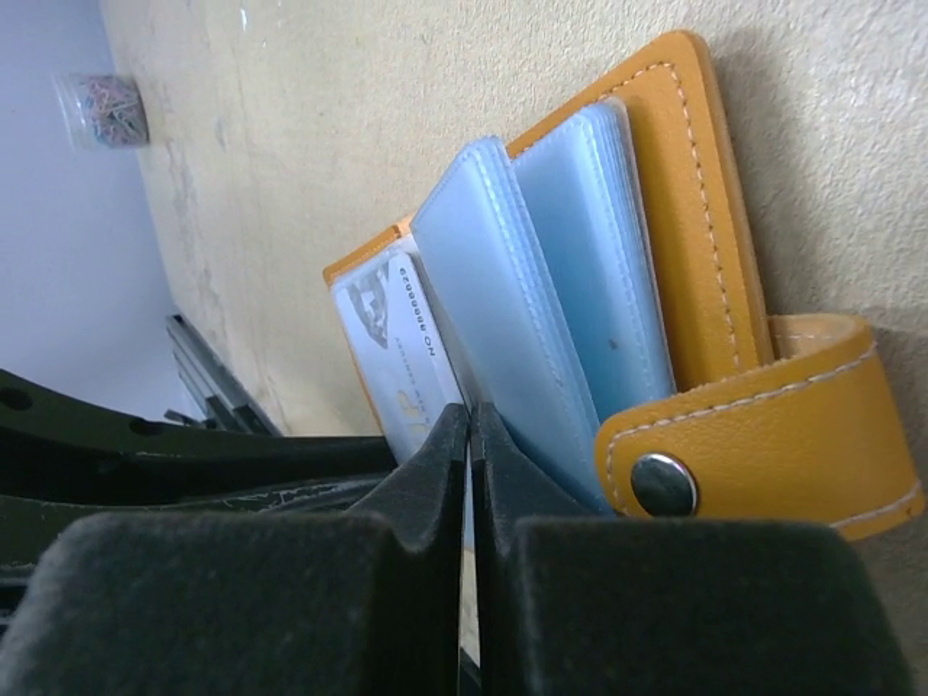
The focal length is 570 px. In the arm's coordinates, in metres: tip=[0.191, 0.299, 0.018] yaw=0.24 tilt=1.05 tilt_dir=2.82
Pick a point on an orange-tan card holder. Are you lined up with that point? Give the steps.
Orange-tan card holder: at (780, 424)
Going straight down, the gripper lands at: (495, 407)
Gap right in the picture ≈ 0.082 m
Gap up in the picture ≈ 0.041 m, after correcting for the viewing angle (in raw pixels, the point is below the landing spot)
Picture right, in the arm's axes = (cos(yaw), sin(yaw)) = (cos(0.24), sin(0.24)) = (0.971, 0.238)
Picture up, in the arm's axes = (-sin(yaw), cos(yaw)) = (-0.238, 0.971)
Move = gap right × picture right + gap up × picture up = 0.082 × (0.971, 0.238) + 0.041 × (-0.238, 0.971) = (0.070, 0.059) m
Target = tip + move = (0.191, 0.299) + (0.070, 0.059) = (0.261, 0.358) m
Distance to move = √(0.070² + 0.059²) = 0.092 m
Lined up (within 0.02 m)? 0.092 ≥ 0.02, so no
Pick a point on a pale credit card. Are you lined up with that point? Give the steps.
Pale credit card: at (382, 303)
Going straight down, the gripper lands at: (495, 407)
Gap right in the picture ≈ -0.037 m
Gap up in the picture ≈ 0.022 m
Picture right, in the arm's axes = (cos(yaw), sin(yaw)) = (cos(0.24), sin(0.24)) = (0.971, 0.238)
Picture up, in the arm's axes = (-sin(yaw), cos(yaw)) = (-0.238, 0.971)
Move = gap right × picture right + gap up × picture up = -0.037 × (0.971, 0.238) + 0.022 × (-0.238, 0.971) = (-0.041, 0.013) m
Target = tip + move = (0.191, 0.299) + (-0.041, 0.013) = (0.150, 0.312) m
Distance to move = √((-0.041)² + 0.013²) = 0.043 m
Lined up (within 0.02 m)? 0.043 ≥ 0.02, so no
